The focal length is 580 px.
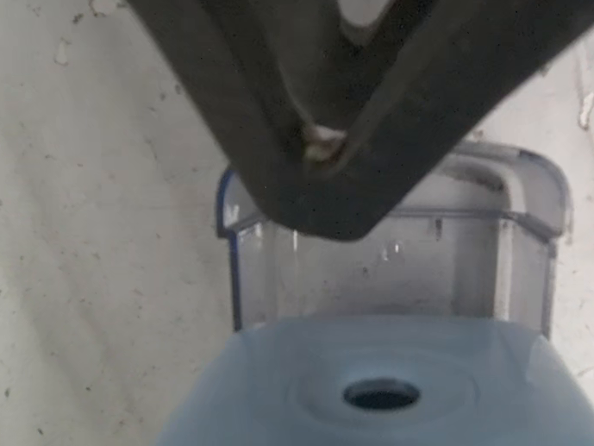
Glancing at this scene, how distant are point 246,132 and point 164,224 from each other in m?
0.063

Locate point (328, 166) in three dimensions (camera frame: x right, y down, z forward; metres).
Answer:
(0.005, -0.007, 0.075)

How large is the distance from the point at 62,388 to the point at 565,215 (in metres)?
0.118

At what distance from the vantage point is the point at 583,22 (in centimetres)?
5.1

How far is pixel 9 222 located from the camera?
0.455ft

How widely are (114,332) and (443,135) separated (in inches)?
3.87

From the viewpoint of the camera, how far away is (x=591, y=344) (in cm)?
11.4

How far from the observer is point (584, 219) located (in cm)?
11.1

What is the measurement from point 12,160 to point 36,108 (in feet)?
0.041

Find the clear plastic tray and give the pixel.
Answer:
(523,252)

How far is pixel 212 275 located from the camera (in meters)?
0.130

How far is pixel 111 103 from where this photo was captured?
12.9cm

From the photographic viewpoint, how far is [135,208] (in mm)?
131

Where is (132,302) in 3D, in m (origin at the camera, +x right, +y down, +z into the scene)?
(-0.035, 0.017, 0.135)

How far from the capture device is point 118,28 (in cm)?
12.6
